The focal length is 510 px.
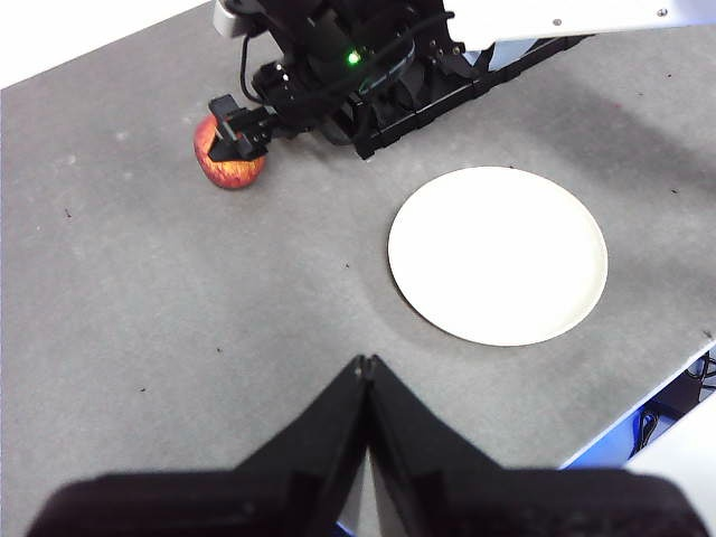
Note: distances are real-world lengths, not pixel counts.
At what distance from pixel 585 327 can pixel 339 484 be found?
0.418m

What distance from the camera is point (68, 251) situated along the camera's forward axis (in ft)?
1.780

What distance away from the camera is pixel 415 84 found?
23.51 inches

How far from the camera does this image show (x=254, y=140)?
18.85 inches

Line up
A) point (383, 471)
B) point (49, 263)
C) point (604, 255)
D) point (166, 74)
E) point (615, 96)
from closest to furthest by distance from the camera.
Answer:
point (383, 471)
point (604, 255)
point (49, 263)
point (615, 96)
point (166, 74)

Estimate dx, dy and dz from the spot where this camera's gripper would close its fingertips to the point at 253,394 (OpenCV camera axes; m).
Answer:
(-0.099, 0.083, 0.314)

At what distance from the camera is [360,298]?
48.8cm

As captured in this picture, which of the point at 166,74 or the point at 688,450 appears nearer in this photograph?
the point at 688,450

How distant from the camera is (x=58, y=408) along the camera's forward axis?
1.486ft

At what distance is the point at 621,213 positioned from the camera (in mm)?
513

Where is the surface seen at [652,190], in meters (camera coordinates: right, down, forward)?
(0.294, -0.081, 0.524)

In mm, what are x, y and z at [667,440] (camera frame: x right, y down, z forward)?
(246, 140, 418)

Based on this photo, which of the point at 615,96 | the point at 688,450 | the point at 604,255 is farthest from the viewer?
the point at 615,96

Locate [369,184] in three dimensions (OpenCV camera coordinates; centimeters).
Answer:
(0.4, -9.4, 56.1)

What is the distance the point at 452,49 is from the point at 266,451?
42.4cm

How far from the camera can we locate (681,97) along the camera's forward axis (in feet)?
1.933

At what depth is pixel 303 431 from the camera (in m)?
0.090

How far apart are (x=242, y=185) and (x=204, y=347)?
0.584 ft

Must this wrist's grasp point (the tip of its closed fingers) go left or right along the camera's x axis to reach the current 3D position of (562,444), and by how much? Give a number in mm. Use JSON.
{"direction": "right", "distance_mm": 155}

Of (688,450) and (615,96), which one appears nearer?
(688,450)

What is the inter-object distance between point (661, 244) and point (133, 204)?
21.71 inches

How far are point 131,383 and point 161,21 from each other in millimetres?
556

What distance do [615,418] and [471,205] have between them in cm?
23.5

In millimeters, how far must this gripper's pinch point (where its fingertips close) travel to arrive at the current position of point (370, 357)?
328

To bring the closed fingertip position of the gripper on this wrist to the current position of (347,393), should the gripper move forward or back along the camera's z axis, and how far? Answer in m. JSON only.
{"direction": "back", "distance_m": 0.027}

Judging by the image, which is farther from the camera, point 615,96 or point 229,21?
point 615,96

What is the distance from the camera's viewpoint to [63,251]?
54.3 centimetres
